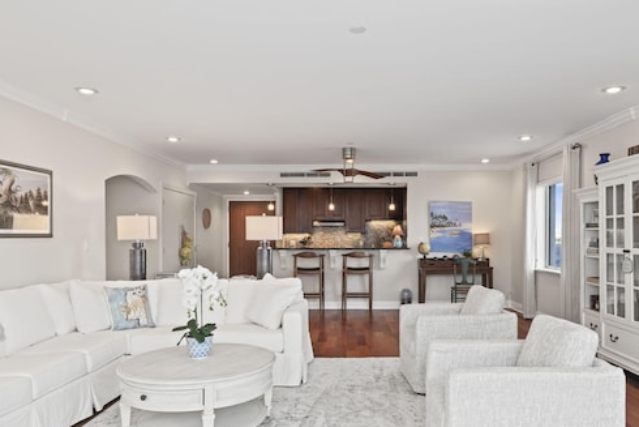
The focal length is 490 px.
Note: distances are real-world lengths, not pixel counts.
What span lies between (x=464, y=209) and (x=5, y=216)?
660cm

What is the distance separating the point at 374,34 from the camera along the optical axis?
2988mm

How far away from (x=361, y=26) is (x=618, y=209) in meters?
2.97

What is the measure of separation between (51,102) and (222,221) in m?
6.56

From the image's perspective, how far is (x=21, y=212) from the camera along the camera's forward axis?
170 inches

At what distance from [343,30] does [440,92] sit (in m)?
1.48

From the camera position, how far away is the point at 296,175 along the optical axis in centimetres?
831

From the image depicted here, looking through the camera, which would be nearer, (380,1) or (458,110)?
(380,1)

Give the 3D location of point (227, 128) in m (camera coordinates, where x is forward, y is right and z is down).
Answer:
(5.63, -1.03, -0.95)

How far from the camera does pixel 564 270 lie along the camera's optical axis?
18.7 ft

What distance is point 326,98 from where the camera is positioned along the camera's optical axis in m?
4.38

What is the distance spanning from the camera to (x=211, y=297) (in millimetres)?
3458

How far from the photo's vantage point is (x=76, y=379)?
3422 mm

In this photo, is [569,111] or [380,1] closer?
[380,1]

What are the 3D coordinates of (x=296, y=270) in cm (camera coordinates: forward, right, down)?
(813, -37, 96)

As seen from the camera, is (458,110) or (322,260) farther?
(322,260)

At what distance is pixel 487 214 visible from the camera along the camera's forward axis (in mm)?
8312

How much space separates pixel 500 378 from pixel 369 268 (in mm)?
5774

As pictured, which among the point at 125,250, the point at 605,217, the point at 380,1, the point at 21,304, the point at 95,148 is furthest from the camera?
the point at 125,250

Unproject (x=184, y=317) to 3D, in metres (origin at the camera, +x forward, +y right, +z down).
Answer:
(4.63, -1.26, 0.98)

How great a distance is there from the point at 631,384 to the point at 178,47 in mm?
4463

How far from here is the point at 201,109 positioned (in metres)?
4.81

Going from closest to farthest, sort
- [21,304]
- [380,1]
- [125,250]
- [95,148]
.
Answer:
[380,1], [21,304], [95,148], [125,250]
